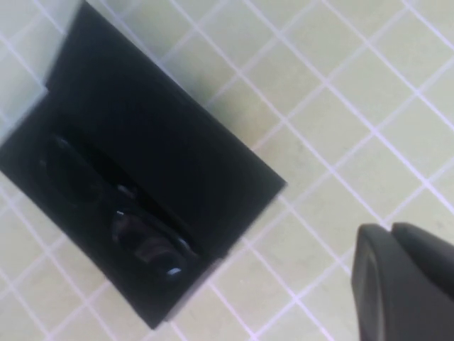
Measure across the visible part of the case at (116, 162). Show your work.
Real span ≈ 16.9 cm
Endpoints: (43, 96), (223, 259)
Apparent span = √((223 - 43)² + (259 - 96)²) = 243 px
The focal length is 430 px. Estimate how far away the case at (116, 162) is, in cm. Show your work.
Distance from the camera = focal length × real span / apparent span = 430 × 16.9 / 243 = 29.9 cm
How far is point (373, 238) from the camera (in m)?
0.106
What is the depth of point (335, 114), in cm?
32.6
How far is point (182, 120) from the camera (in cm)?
26.3
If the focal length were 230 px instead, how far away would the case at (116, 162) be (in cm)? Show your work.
Distance from the camera = focal length × real span / apparent span = 230 × 16.9 / 243 = 16.0 cm
